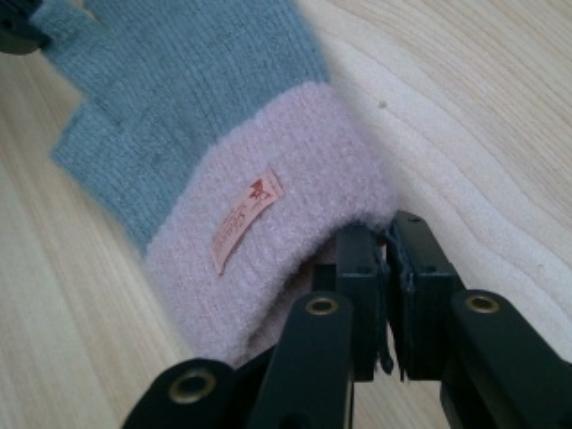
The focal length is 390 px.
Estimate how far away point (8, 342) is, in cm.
14.6
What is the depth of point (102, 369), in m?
0.141
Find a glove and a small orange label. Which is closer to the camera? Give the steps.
Glove: at (215, 145), depth ≈ 15.5 cm
Small orange label: at (261, 193), depth ≈ 11.6 cm
Compare the depths: 11.6 < 15.5
Closer: small orange label
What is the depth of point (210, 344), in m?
0.113
